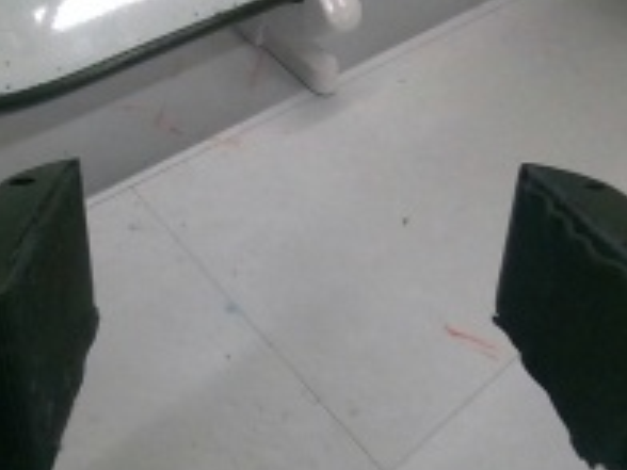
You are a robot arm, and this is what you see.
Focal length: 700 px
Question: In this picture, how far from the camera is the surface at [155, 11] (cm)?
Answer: 16.5

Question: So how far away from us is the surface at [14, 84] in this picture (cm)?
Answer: 14.5

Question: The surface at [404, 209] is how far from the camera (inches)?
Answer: 7.5

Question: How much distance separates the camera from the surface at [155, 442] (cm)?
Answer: 13.7

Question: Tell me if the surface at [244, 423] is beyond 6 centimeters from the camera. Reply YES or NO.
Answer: YES.

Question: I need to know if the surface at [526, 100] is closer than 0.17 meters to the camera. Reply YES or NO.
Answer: NO.

